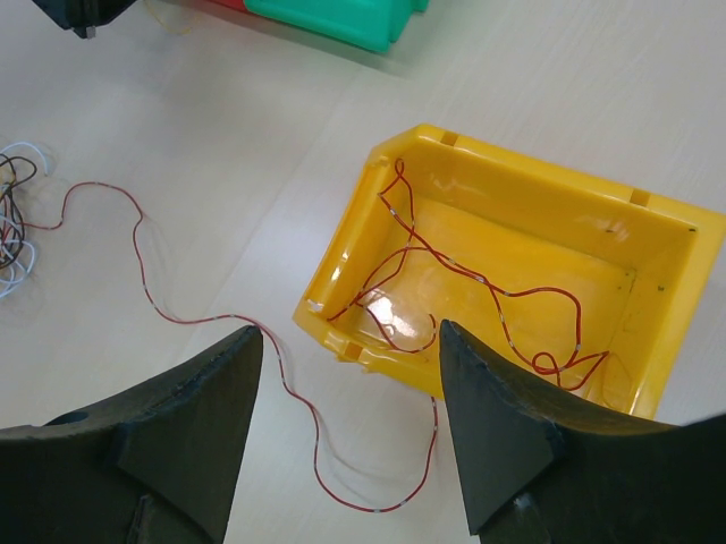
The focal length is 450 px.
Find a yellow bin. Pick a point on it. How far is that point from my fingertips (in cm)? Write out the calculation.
Where the fingertips would meet: at (349, 333), depth ≈ 14.9 cm
Yellow bin: at (520, 221), depth ≈ 26.2 cm
Forward = object depth - fingertip depth = 26.2 - 14.9 = 11.3 cm
Right of the fingertips ≈ 9.6 cm
Down from the fingertips ≈ -5.1 cm
Distance = √(forward² + right² + down²) = √(11.3² + 9.6² + (-5.1)²) = 15.7 cm
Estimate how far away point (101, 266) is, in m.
0.35
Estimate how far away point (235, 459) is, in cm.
11.7
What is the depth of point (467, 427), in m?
0.11
